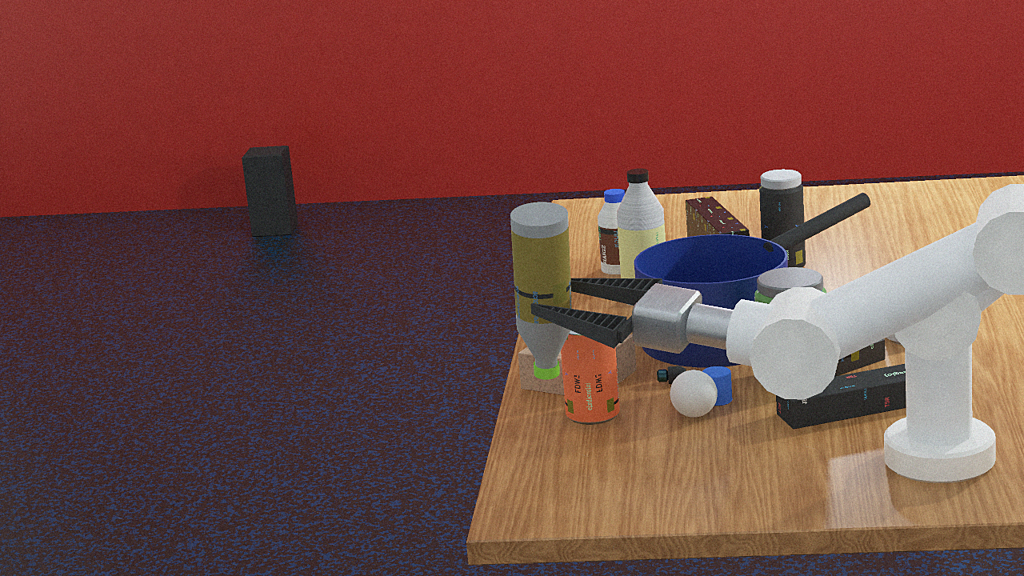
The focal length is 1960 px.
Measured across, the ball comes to 0.2 ft.
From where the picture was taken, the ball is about 7.6 ft away.
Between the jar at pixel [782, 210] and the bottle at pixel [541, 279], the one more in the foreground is the bottle.
